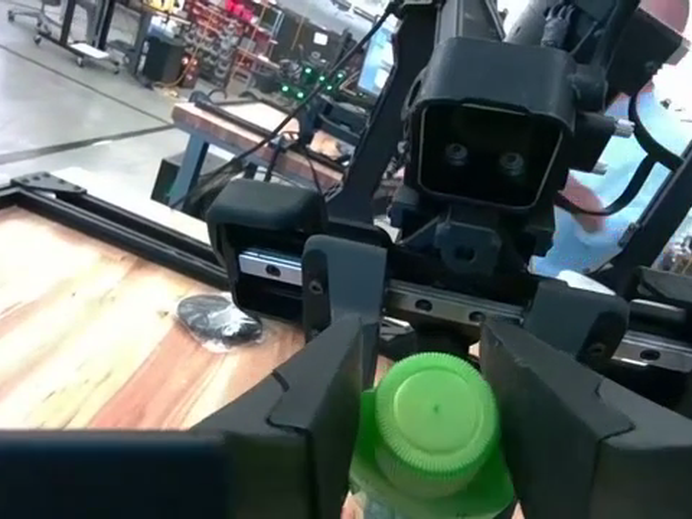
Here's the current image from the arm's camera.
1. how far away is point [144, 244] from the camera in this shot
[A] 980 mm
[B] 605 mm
[B]
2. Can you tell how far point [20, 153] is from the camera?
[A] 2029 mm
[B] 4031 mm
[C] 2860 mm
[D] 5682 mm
[C]
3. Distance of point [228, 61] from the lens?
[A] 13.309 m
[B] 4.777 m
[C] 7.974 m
[B]
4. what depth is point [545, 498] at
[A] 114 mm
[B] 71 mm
[B]
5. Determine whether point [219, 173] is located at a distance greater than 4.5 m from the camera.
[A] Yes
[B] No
[B]
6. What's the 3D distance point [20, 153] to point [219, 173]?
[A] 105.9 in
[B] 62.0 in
[B]
